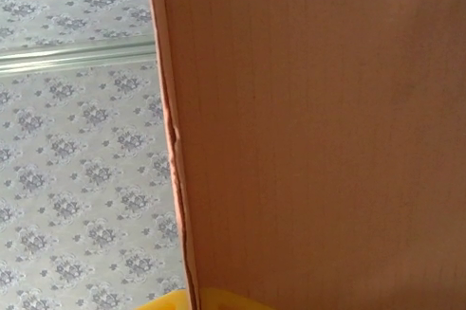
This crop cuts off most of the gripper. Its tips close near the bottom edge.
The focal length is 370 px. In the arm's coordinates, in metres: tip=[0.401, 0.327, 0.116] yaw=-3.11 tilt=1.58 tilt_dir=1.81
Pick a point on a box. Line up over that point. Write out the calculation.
Box: pixel (326, 177)
Spot straight below the gripper: (348, 299)
Gap right in the image ~ -0.027 m
Gap up in the image ~ -0.016 m, ignoring height (the point only appears above the landing spot because of the viewpoint)
Image right, in the arm's axes = (cos(yaw), sin(yaw)) = (cos(-3.11), sin(-3.11)) = (-1.000, -0.032)
Image up, in the arm's axes = (-sin(yaw), cos(yaw)) = (0.032, -1.000)
Move = gap right * image right + gap up * image up = -0.027 * (-1.000, -0.032) + (-0.016) * (0.032, -1.000) = (0.026, 0.017) m
Goal = tip + move = (0.401, 0.327) + (0.026, 0.017) = (0.427, 0.344) m
Distance to move = sqrt(0.026**2 + 0.017**2) = 0.031 m
Already lined up (within 0.02 m)? 0.031 >= 0.02, so no
